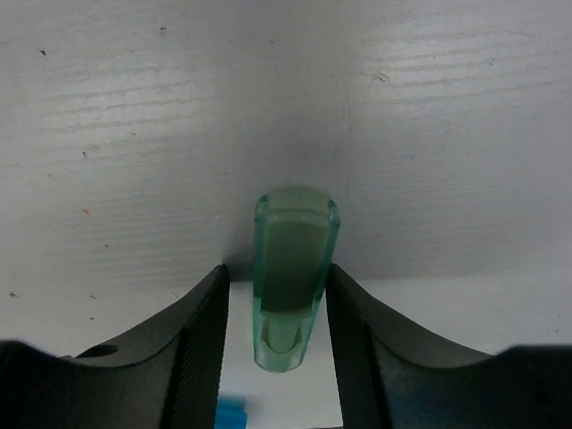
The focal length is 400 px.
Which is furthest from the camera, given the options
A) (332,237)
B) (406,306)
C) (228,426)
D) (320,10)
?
(228,426)

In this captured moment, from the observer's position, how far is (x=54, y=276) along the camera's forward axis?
0.151 metres

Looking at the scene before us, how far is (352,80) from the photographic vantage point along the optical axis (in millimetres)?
111

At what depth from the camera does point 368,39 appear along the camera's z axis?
10.6 centimetres

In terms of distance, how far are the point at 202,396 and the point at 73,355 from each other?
0.370ft

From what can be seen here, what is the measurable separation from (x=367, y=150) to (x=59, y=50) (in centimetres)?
9.1

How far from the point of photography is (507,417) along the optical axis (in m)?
0.036

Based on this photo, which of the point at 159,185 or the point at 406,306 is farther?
the point at 406,306

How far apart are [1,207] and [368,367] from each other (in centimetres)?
13.0

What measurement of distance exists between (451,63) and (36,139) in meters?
0.123

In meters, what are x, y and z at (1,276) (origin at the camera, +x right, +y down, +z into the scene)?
(-0.109, 0.024, 0.151)

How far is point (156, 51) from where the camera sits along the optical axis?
0.351 feet

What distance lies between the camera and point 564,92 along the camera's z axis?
0.113 metres

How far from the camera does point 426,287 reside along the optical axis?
0.504ft

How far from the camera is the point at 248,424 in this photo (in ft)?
0.673

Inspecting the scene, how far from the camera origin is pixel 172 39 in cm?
10.5

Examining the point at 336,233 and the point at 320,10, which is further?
the point at 336,233

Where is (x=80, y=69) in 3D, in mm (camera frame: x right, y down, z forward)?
(-57, -40, 109)

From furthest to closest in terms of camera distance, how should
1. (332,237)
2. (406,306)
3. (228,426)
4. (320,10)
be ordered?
(228,426)
(406,306)
(332,237)
(320,10)

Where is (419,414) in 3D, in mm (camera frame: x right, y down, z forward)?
(18, 28, 55)

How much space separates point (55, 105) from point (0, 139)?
0.075ft

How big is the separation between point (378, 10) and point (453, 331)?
12.9 centimetres

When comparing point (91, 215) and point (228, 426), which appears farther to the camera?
point (228, 426)
